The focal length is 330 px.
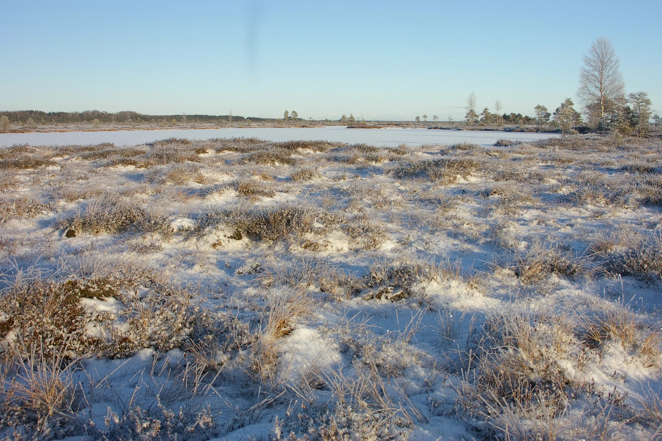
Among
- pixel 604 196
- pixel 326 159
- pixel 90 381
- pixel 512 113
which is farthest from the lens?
pixel 512 113

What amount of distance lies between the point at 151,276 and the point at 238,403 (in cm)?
228

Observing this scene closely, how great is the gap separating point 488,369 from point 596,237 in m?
4.35

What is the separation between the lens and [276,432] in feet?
6.46

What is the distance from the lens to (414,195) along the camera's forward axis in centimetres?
898

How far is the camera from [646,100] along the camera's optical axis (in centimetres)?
3344

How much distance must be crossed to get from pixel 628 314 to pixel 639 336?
0.25 m

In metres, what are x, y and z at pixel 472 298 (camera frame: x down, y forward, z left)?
(0.95, 4.06, -1.74)

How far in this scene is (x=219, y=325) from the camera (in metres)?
3.31

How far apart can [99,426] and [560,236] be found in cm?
707

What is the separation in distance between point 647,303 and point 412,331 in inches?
119

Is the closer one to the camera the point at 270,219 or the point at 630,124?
the point at 270,219

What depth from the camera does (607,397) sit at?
8.12ft

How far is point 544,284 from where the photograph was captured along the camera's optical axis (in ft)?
14.2

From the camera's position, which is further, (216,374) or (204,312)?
(204,312)

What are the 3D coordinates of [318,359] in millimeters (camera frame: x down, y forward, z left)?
(1248, 2980, 108)

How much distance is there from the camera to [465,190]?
9469 mm

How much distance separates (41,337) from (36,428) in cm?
100

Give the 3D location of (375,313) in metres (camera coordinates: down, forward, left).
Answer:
(1.07, 3.84, -0.52)

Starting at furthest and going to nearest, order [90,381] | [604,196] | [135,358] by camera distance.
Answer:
[604,196] > [135,358] > [90,381]

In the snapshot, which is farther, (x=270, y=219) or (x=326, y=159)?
(x=326, y=159)

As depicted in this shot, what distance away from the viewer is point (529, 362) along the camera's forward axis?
2666 mm

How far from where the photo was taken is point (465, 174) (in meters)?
11.1
